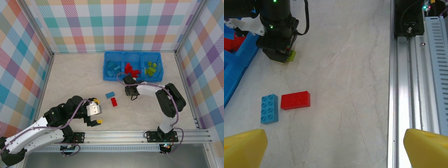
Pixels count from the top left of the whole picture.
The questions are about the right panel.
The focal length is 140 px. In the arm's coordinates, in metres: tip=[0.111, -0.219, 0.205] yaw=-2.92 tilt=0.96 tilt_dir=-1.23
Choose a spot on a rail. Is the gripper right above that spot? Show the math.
Rail: pixel (419, 87)
Where the gripper would land: (353, 150)
Offset right in the picture ≈ 0.151 m
Offset up in the picture ≈ 0.117 m
Picture right, in the arm's axes = (cos(yaw), sin(yaw)) = (cos(-2.92), sin(-2.92)) = (-0.976, -0.220)
Picture up, in the arm's axes = (-sin(yaw), cos(yaw)) = (0.220, -0.976)
Move = offset right · picture right + offset up · picture up = 0.151 · (-0.976, -0.220) + 0.117 · (0.220, -0.976) = (-0.122, -0.147) m
Goal = tip + move = (0.111, -0.219) + (-0.122, -0.147) = (-0.011, -0.366) m
Distance to move = √((-0.122)² + (-0.147)²) = 0.191 m
Lined up (within 0.02 m)? 0.191 ≥ 0.02, so no
